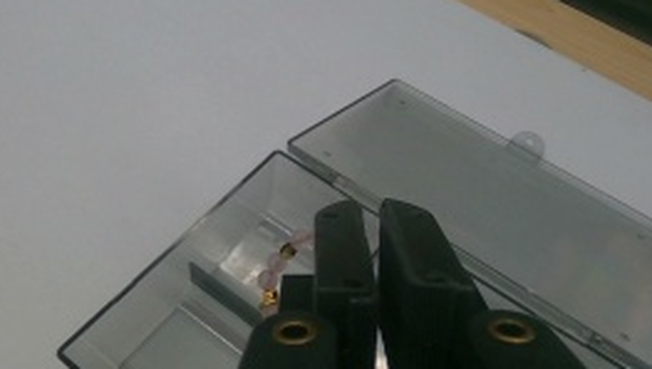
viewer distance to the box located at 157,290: 21.2 centimetres.
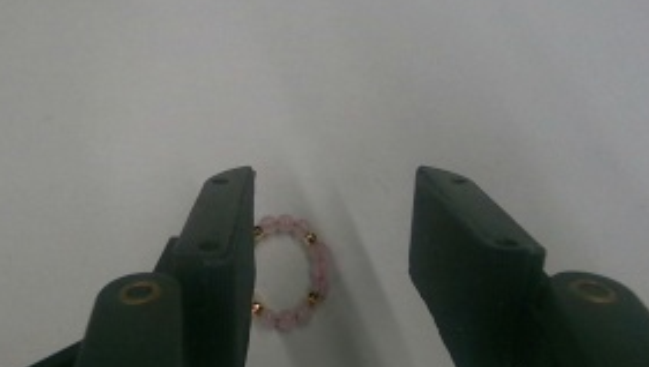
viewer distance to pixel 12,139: 11.8 centimetres.
